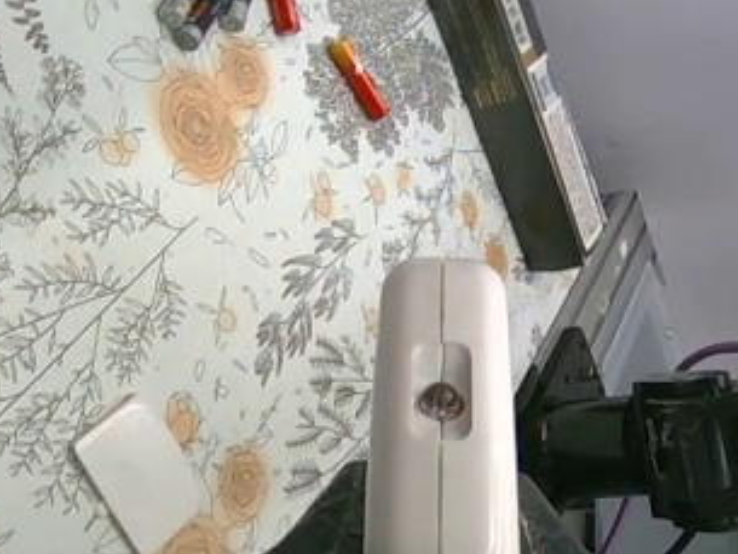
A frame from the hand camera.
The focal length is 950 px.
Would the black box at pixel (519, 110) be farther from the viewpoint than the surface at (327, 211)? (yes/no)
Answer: yes
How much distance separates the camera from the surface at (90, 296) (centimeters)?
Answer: 32.9 cm
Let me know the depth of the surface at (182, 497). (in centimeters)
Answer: 34.1 cm
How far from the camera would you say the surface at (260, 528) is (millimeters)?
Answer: 372 mm
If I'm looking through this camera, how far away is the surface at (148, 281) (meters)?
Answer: 0.350 m
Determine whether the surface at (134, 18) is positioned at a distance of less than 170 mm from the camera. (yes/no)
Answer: no
